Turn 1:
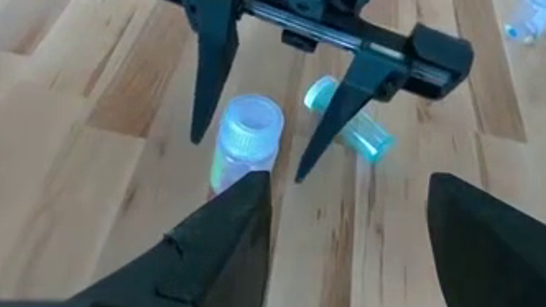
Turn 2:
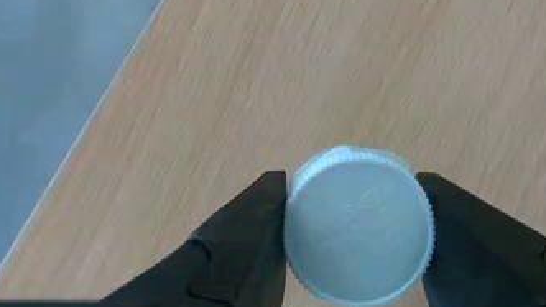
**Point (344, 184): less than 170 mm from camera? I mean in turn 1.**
no

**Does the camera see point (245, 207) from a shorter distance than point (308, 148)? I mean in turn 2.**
yes

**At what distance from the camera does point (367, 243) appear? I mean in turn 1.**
314 mm

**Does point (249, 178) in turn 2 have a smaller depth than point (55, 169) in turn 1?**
yes

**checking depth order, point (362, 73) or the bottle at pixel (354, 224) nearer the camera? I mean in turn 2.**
the bottle at pixel (354, 224)

